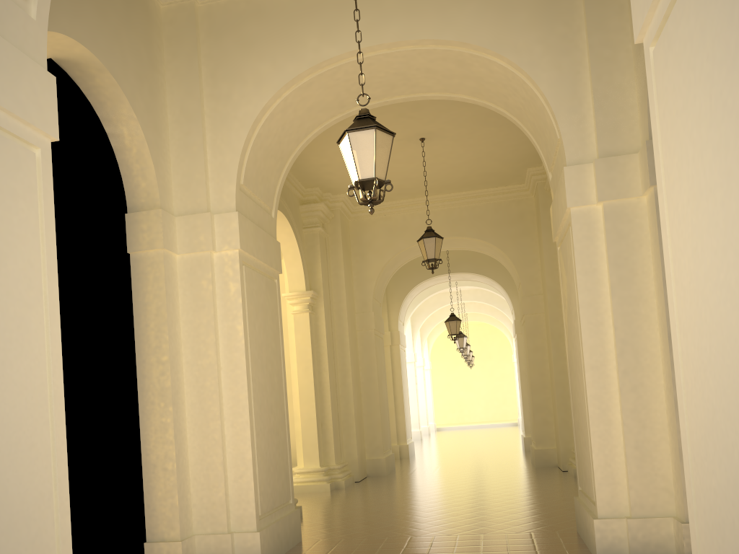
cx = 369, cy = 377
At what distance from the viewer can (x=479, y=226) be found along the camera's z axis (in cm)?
1506

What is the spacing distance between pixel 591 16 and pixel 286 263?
27.0ft

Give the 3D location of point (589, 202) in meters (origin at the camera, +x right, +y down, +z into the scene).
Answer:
(2.23, -1.77, 6.39)

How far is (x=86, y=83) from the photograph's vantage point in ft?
20.4

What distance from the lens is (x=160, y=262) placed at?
6.85 meters

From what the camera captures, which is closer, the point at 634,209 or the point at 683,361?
the point at 683,361

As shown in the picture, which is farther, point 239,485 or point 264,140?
point 264,140

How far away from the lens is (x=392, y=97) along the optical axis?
8141 mm

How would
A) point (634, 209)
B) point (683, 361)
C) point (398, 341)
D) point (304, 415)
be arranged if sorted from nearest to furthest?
1. point (683, 361)
2. point (634, 209)
3. point (304, 415)
4. point (398, 341)

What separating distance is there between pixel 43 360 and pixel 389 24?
5.29 meters

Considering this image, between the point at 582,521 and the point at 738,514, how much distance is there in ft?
15.6

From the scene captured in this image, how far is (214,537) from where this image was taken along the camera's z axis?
6919 millimetres

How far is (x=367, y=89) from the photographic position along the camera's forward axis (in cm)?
782

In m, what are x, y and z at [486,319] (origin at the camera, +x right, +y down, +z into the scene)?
(6.66, -3.29, 35.90)

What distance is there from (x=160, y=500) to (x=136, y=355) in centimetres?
160

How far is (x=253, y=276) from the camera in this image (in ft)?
24.7

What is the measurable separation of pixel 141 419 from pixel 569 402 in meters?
9.56

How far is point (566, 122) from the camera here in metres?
6.49

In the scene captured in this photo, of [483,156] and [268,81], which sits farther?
[483,156]

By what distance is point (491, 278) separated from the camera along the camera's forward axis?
19.4m

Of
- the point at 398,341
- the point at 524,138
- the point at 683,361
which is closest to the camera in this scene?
the point at 683,361

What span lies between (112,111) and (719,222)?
6.03 meters

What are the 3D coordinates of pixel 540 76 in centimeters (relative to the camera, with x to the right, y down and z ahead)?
(177, -313, 655)
